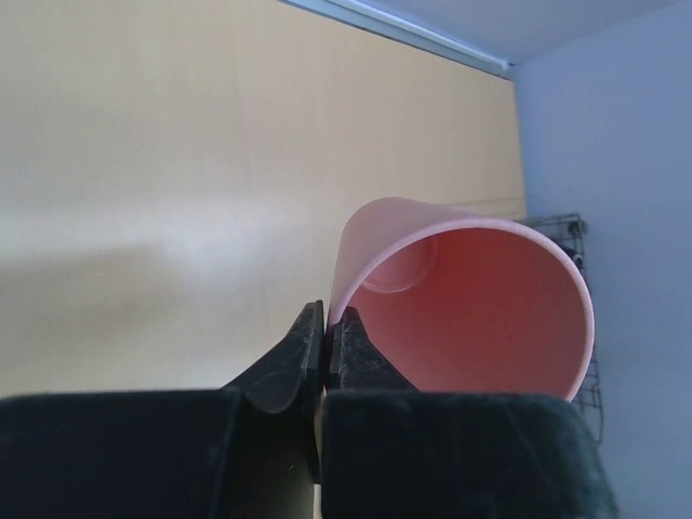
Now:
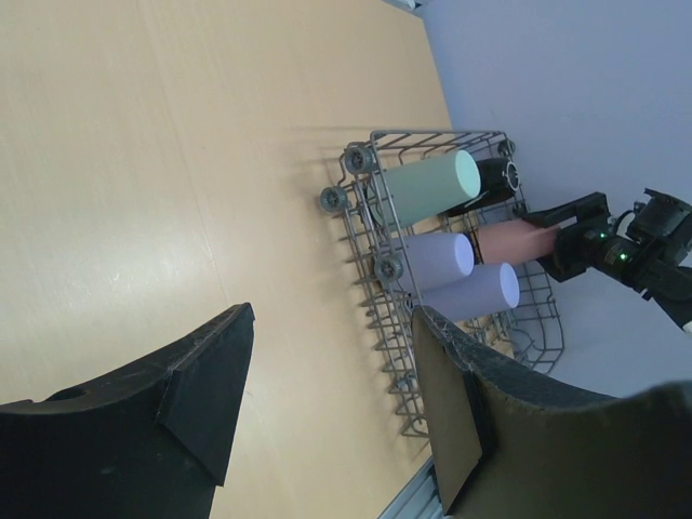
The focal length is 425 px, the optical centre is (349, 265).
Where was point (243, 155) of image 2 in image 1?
[314, 245]
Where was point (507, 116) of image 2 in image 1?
[585, 196]
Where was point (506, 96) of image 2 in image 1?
[587, 176]
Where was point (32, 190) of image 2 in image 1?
[131, 293]
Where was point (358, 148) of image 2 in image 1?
hidden
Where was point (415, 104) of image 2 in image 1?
[490, 176]
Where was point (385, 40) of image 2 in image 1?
[470, 111]
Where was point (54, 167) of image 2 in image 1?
[150, 270]
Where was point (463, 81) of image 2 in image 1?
[544, 151]
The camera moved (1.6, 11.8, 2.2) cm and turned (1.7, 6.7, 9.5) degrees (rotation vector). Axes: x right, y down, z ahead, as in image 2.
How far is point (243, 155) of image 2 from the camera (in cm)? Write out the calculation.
In image 1: (314, 245)
Lens distortion: small
Corrected for the turn = (314, 245) rotated by (-1.7, -6.7, -9.5) degrees = (262, 268)
Shift in y = 268 - 155 = 113 px
Pixels from centre = 268 - 265 = 3 px
Depth = (focal length × move down - pixels from centre × move ahead) / shift = (425 × 11.8 - 3 × 2.2) / 113 = (5015 - 6.6) / 113 = 5008.4 / 113 = 44.3 cm
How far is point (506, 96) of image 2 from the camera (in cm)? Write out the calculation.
In image 1: (587, 176)
Lens distortion: small
Corrected for the turn = (587, 176) rotated by (-1.7, -6.7, -9.5) degrees = (509, 162)
Shift in y = 162 - 96 = 66 px
Pixels from centre = 162 - 265 = -103 px
Depth = (focal length × move down - pixels from centre × move ahead) / shift = (425 × 11.8 - (-103) × 2.2) / 66 = (5015 - (-226.6)) / 66 = 5241.6 / 66 = 79.4 cm
